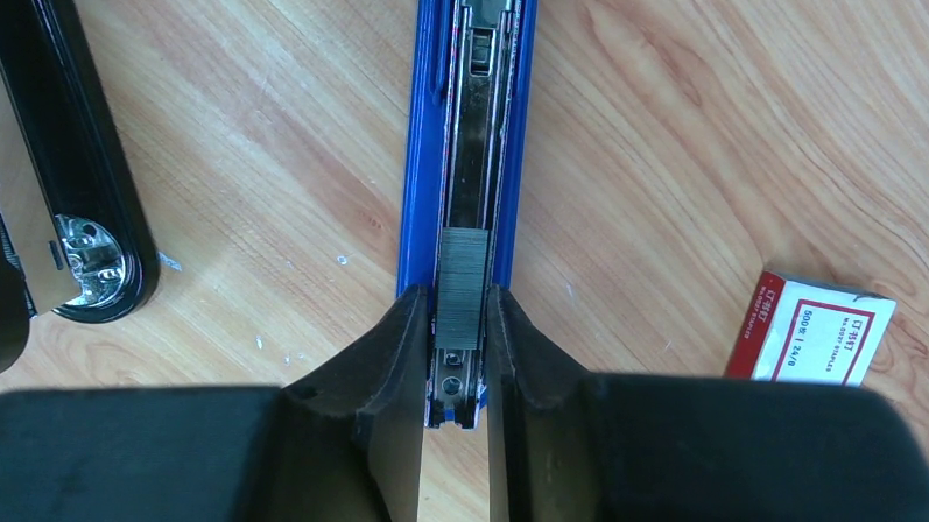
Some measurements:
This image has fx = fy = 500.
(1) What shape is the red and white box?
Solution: The red and white box is rectangular.
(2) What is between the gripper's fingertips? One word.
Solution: Staples
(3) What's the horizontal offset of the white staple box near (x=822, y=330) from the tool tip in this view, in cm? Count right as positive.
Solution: 12.6
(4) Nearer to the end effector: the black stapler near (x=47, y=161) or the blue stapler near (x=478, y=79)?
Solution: blue stapler
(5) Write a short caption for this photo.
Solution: Gripper loading staples into a blue stapler
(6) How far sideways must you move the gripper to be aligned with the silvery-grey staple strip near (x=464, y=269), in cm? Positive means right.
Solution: 0.9
